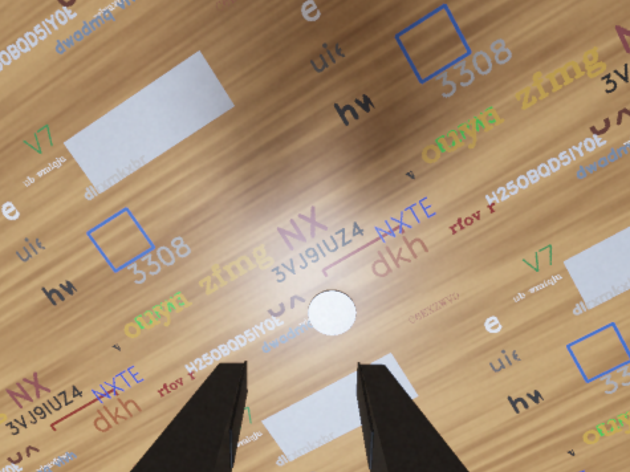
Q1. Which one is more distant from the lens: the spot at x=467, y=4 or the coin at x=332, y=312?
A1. The coin at x=332, y=312

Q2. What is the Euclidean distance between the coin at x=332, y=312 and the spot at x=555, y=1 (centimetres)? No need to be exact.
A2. 18 centimetres

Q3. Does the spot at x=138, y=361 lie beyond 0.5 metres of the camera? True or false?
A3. False

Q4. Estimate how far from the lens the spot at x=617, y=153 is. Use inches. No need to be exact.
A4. 9 inches

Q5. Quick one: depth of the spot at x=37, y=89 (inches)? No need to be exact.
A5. 9 inches

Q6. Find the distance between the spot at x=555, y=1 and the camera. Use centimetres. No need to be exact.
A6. 20 centimetres

